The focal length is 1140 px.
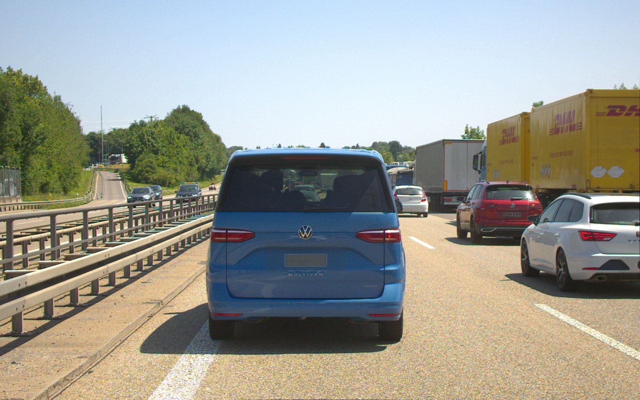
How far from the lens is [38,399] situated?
7.63 m

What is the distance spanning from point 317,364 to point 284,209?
147cm

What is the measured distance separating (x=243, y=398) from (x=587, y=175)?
79.8 ft

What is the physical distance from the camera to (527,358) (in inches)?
400

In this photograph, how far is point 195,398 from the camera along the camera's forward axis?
8.20 meters

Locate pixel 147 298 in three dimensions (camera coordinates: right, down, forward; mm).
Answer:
(-2167, 1298, 14552)

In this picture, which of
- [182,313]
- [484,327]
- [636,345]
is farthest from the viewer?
[182,313]

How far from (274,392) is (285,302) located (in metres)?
1.94

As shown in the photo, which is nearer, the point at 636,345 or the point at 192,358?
the point at 192,358

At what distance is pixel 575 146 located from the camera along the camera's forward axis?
32447mm

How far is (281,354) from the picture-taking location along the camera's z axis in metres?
10.3

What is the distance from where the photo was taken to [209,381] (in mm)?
8909

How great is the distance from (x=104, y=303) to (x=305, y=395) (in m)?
6.16

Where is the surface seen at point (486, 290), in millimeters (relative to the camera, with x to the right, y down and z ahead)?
(2417, 1353, 16382)

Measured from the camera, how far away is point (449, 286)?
17.0m

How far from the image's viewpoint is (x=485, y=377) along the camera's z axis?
9.17 metres

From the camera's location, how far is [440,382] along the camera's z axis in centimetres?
896

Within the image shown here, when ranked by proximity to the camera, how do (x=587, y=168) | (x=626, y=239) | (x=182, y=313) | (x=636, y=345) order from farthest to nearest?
(x=587, y=168) > (x=626, y=239) > (x=182, y=313) > (x=636, y=345)

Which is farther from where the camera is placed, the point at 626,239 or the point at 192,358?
the point at 626,239

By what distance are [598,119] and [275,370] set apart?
22.3m

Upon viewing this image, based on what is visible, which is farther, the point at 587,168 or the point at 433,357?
the point at 587,168

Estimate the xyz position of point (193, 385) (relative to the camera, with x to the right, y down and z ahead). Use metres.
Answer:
(-0.94, 1.44, 8.69)

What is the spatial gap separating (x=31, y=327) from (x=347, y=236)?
125 inches
